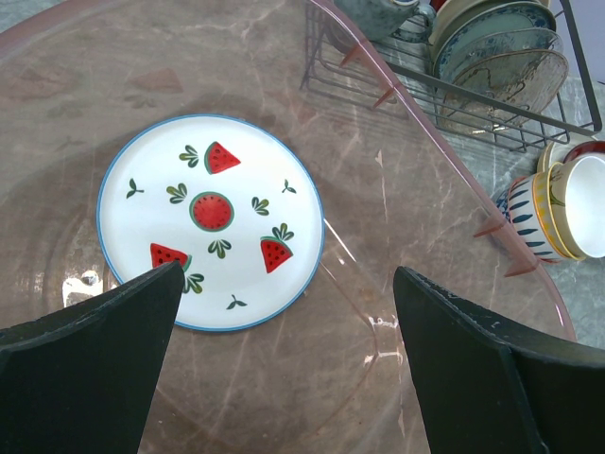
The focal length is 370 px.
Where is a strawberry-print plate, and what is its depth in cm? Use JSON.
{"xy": [204, 193], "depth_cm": 35.2}
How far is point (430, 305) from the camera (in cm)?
10.6
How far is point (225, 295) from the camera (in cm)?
33.3
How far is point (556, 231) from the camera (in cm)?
40.7
